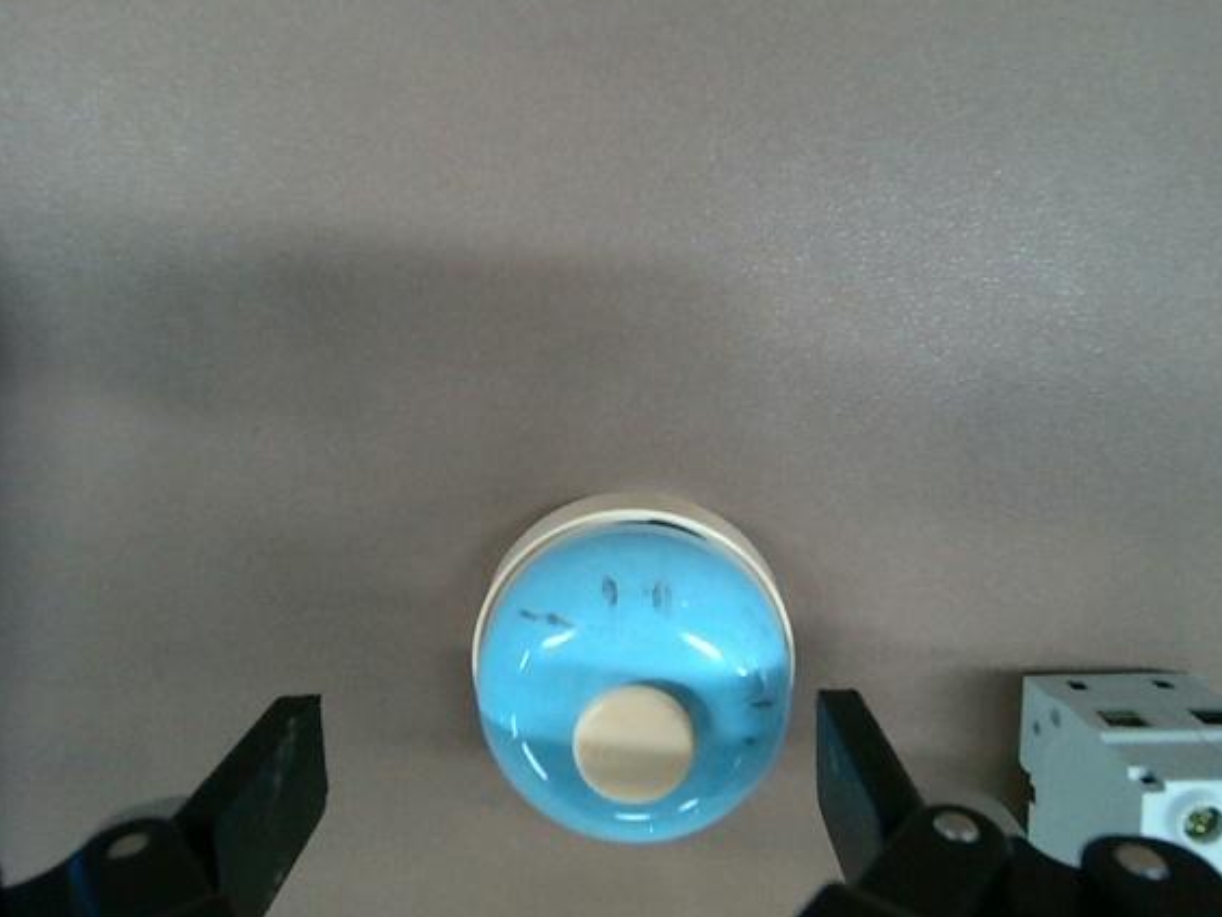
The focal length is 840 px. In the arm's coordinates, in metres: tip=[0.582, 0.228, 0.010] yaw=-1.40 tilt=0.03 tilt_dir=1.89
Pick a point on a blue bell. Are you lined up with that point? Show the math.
Blue bell: pixel (633, 692)
Spot straight below the gripper: (569, 707)
Gap right in the picture ≈ 0.013 m
Gap up in the picture ≈ 0.014 m
Picture right, in the arm's axes = (cos(yaw), sin(yaw)) = (cos(-1.40), sin(-1.40)) = (0.170, -0.985)
Picture up, in the arm's axes = (-sin(yaw), cos(yaw)) = (0.985, 0.170)
Move = gap right * picture right + gap up * picture up = 0.013 * (0.170, -0.985) + 0.014 * (0.985, 0.170) = (0.016, -0.010) m
Goal = tip + move = (0.582, 0.228) + (0.016, -0.010) = (0.598, 0.218) m
Distance to move = sqrt(0.016^2 + (-0.010)^2) = 0.019 m
Lined up (within 0.02 m)? 0.019 < 0.02, so yes
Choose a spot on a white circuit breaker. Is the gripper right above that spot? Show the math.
White circuit breaker: pixel (1160, 766)
Spot straight below the gripper: (569, 707)
Gap right in the picture ≈ 0.101 m
Gap up in the picture ≈ 0.000 m
Picture right, in the arm's axes = (cos(yaw), sin(yaw)) = (cos(-1.40), sin(-1.40)) = (0.170, -0.985)
Picture up, in the arm's axes = (-sin(yaw), cos(yaw)) = (0.985, 0.170)
Move = gap right * picture right + gap up * picture up = 0.101 * (0.170, -0.985) + 0.000 * (0.985, 0.170) = (0.017, -0.099) m
Goal = tip + move = (0.582, 0.228) + (0.017, -0.099) = (0.599, 0.129) m
Distance to move = sqrt(0.017^2 + (-0.099)^2) = 0.100 m
Lined up (within 0.02 m)? 0.100 >= 0.02, so no
